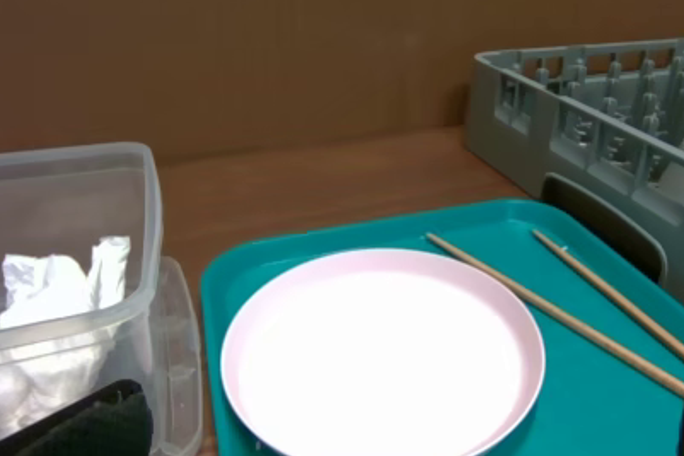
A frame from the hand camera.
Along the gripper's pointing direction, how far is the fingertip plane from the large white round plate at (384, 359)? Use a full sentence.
To be level with the large white round plate at (384, 359), the gripper must still advance 193 mm.
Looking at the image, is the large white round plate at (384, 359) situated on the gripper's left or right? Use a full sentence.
To reach the large white round plate at (384, 359), the hand has to go left.
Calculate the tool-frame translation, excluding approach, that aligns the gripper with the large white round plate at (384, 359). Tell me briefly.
Shift 20 mm to the left and 154 mm down.
